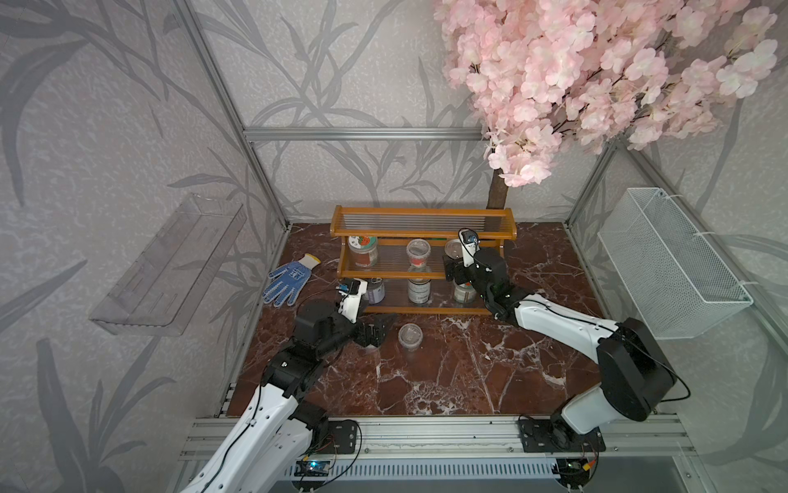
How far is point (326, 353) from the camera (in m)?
0.603
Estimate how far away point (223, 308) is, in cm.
89.7
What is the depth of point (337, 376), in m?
0.852
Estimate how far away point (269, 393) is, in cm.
50.0
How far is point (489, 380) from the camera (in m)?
0.842
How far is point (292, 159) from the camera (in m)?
1.050
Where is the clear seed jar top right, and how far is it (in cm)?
(411, 335), 86.5 cm
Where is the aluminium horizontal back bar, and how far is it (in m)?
(255, 134), 0.950 m
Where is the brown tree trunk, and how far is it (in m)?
(498, 194), 0.903 m
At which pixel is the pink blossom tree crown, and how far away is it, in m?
(528, 101), 0.516 m
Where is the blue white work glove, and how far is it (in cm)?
(288, 279), 105.5 cm
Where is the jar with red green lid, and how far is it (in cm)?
(364, 249), 84.3 cm
